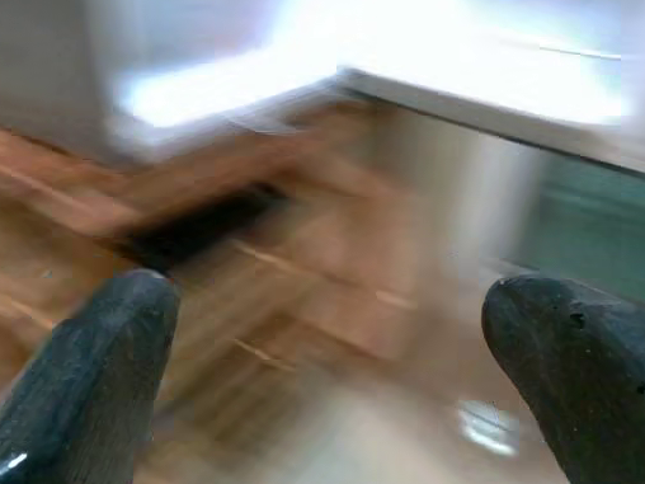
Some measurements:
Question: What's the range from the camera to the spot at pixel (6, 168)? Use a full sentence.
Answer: In this image, the depth of the spot at pixel (6, 168) is roughly 18.1in.

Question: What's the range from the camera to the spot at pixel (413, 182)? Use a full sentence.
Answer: In this image, the depth of the spot at pixel (413, 182) is roughly 35.5in.

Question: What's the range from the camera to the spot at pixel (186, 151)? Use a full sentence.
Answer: In this image, the depth of the spot at pixel (186, 151) is roughly 20.1in.

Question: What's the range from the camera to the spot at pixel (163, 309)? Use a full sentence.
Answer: In this image, the depth of the spot at pixel (163, 309) is roughly 3.6in.

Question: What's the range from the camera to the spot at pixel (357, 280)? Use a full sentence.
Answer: In this image, the depth of the spot at pixel (357, 280) is roughly 37.7in.

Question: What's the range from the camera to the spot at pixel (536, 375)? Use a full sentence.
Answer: In this image, the depth of the spot at pixel (536, 375) is roughly 3.5in.

